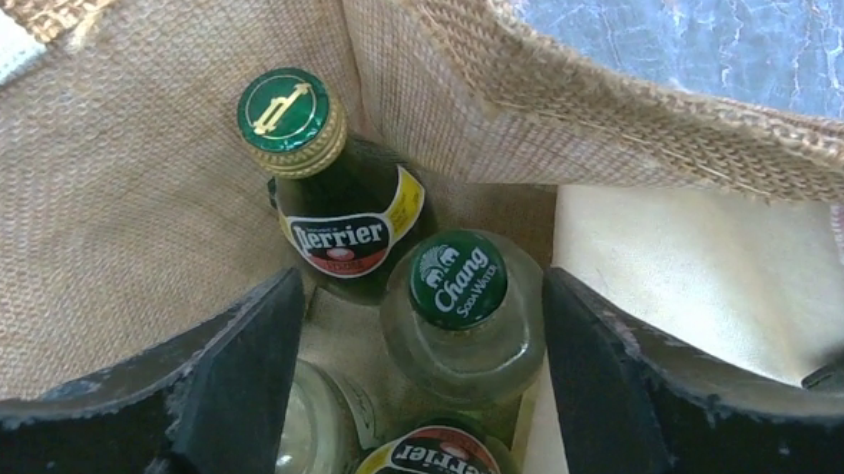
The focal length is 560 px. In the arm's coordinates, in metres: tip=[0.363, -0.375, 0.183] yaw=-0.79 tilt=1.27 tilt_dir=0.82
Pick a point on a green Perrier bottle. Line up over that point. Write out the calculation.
Green Perrier bottle: pixel (334, 214)
Where the gripper would land: (416, 277)
Gap right in the picture ≈ -0.029 m
Gap up in the picture ≈ 0.027 m
Picture right, in the arm's axes = (cos(yaw), sin(yaw)) = (cos(-0.79), sin(-0.79)) = (0.704, -0.710)
Picture up, in the arm's axes = (-sin(yaw), cos(yaw)) = (0.710, 0.704)
Move = gap right × picture right + gap up × picture up = -0.029 × (0.704, -0.710) + 0.027 × (0.710, 0.704) = (-0.001, 0.040) m
New position = tip + move = (0.363, -0.375) + (-0.001, 0.040) = (0.362, -0.335) m
Distance to move = √((-0.001)² + 0.040²) = 0.040 m
Lined up already (within 0.02 m)? 0.040 ≥ 0.02, so no
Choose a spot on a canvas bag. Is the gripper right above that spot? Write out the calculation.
Canvas bag: pixel (131, 192)
Where the gripper would land: (416, 277)
Gap right in the picture ≈ -0.079 m
Gap up in the picture ≈ 0.025 m
Picture right, in the arm's axes = (cos(yaw), sin(yaw)) = (cos(-0.79), sin(-0.79)) = (0.704, -0.710)
Picture up, in the arm's axes = (-sin(yaw), cos(yaw)) = (0.710, 0.704)
Move = gap right × picture right + gap up × picture up = -0.079 × (0.704, -0.710) + 0.025 × (0.710, 0.704) = (-0.038, 0.074) m
New position = tip + move = (0.363, -0.375) + (-0.038, 0.074) = (0.325, -0.301) m
Distance to move = √((-0.038)² + 0.074²) = 0.083 m
Lined up (within 0.02 m)? 0.083 ≥ 0.02, so no
